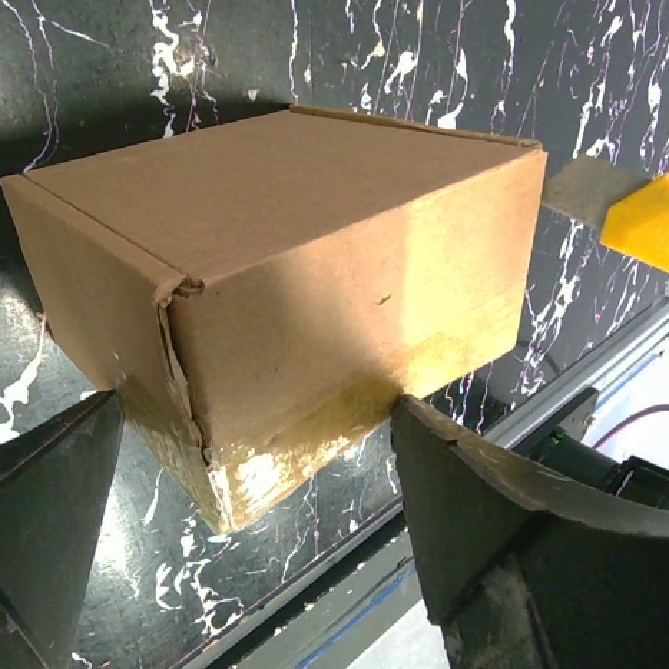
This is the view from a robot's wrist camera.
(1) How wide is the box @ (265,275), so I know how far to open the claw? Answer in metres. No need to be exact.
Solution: 0.13
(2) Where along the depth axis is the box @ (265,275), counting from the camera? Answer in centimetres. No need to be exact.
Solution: 10
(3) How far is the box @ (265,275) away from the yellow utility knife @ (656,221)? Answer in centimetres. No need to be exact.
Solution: 10
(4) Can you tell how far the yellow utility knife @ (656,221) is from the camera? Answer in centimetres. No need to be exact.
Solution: 13
